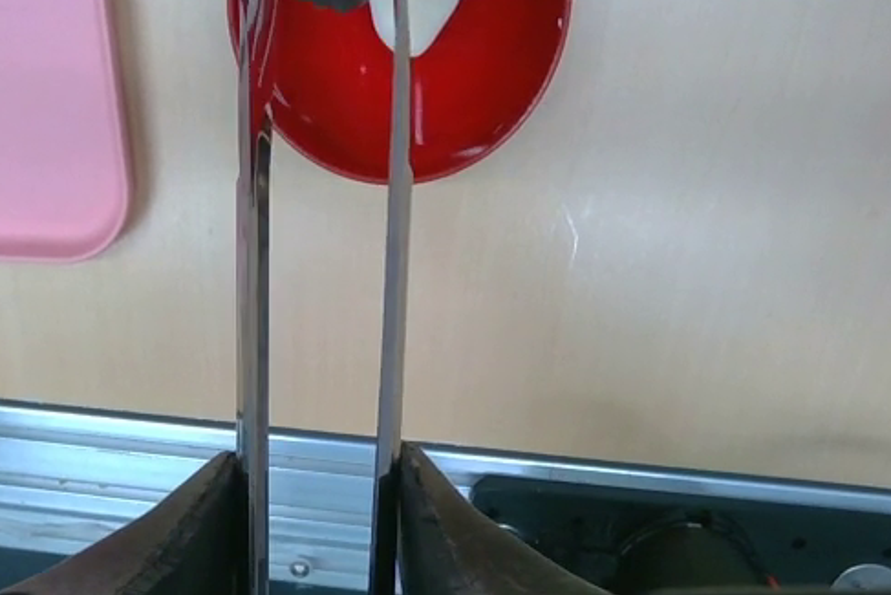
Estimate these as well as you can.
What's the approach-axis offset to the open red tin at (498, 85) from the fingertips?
Approx. 6.0 in.

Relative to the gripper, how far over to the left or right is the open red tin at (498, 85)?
Something like 2.3 in to the right.

